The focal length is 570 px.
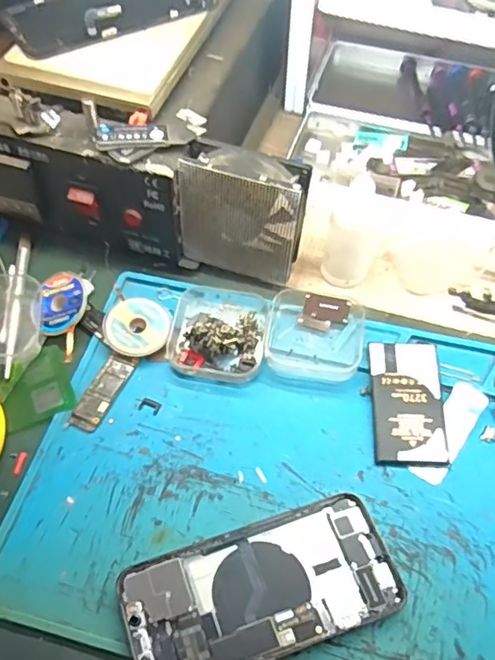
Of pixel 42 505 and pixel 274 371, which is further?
pixel 274 371

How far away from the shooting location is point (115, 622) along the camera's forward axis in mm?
279

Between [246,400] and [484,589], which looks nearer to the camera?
[484,589]

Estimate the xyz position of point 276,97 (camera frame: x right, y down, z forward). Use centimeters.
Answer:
(2.5, -20.3, 55.3)

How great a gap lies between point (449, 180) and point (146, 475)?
346 mm

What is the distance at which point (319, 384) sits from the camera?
369mm

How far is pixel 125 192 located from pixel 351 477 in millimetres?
231

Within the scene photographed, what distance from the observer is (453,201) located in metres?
0.484

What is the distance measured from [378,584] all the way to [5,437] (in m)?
0.236

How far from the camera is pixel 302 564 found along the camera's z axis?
301 millimetres

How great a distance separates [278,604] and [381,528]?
0.074 meters

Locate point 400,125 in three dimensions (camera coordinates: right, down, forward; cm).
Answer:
(13.4, -17.6, 54.2)

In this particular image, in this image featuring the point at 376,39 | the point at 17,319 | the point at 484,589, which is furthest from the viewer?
the point at 376,39

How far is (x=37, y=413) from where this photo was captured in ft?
1.175

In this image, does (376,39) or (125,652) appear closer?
(125,652)

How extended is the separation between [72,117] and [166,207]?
8.8 centimetres

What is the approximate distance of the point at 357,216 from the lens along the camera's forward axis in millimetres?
469

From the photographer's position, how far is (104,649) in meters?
0.273

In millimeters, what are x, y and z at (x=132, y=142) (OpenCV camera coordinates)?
(-71, -113, 375)

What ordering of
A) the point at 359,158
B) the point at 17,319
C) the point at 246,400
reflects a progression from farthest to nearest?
the point at 359,158
the point at 17,319
the point at 246,400

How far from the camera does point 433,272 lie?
1.450 feet

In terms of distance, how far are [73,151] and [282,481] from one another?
9.61 inches

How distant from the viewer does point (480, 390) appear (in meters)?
0.370
